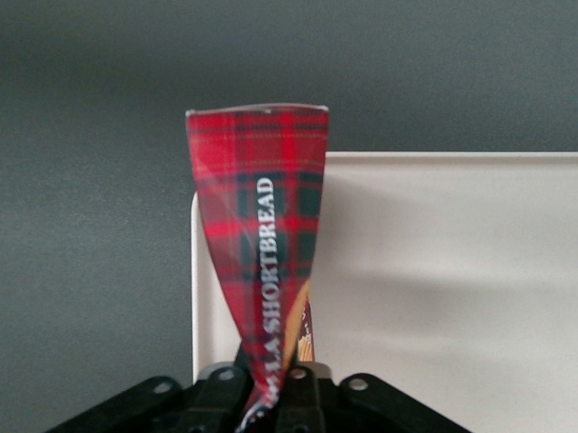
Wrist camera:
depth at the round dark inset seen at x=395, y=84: not in this picture
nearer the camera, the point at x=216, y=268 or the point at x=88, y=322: the point at x=216, y=268
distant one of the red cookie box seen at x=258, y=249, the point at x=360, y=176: the point at x=360, y=176
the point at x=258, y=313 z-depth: 3.9 inches
